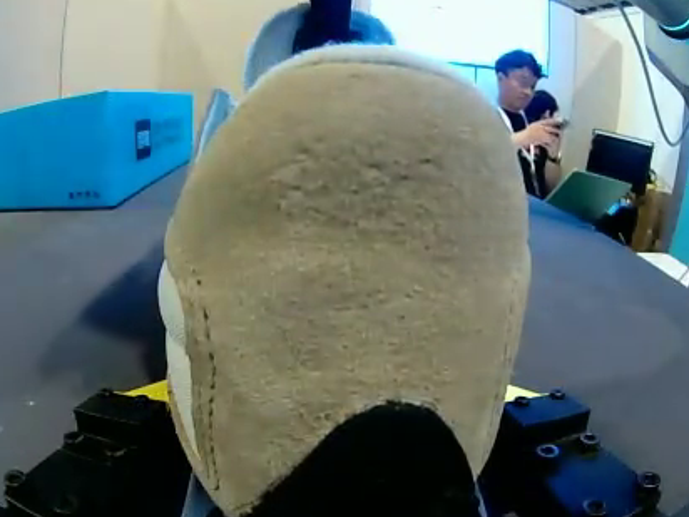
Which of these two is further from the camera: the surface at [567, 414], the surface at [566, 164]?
The surface at [566, 164]
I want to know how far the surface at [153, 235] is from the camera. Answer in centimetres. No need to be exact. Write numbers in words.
Twenty-nine centimetres
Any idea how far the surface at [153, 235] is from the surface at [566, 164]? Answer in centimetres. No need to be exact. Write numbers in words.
Two hundred seventy-seven centimetres
